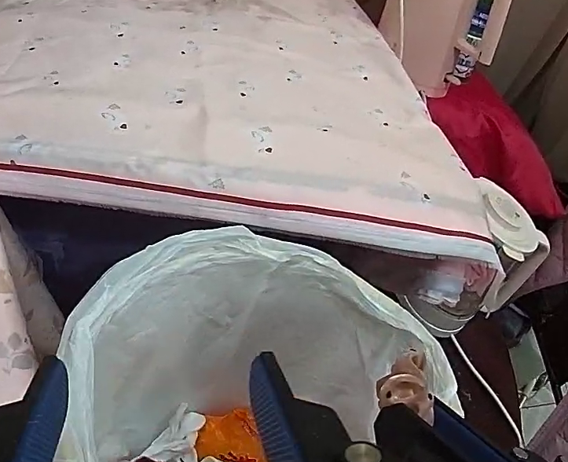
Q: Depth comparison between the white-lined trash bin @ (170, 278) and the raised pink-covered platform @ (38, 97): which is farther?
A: the raised pink-covered platform
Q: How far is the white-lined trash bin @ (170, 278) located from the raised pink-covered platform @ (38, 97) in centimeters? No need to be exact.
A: around 21 cm
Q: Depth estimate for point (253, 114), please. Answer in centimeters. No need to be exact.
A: around 43 cm
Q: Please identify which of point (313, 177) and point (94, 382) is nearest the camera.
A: point (94, 382)
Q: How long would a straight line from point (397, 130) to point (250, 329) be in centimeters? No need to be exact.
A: around 26 cm
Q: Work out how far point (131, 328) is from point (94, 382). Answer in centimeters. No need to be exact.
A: around 7 cm
